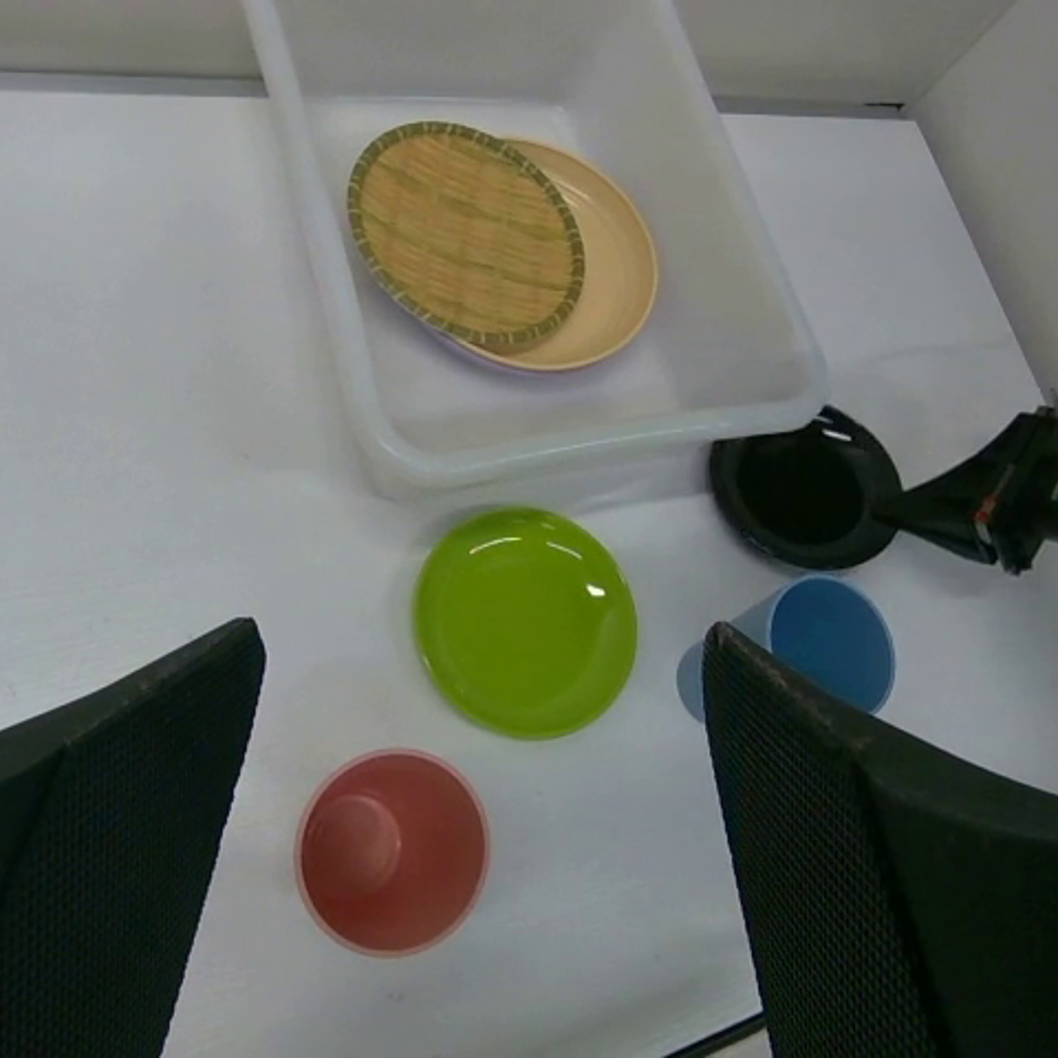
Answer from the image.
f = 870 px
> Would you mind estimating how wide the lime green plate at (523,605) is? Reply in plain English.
Something like 149 mm.
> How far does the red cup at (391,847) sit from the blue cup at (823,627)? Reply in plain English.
About 286 mm apart.
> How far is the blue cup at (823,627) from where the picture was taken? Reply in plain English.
Close to 529 mm.
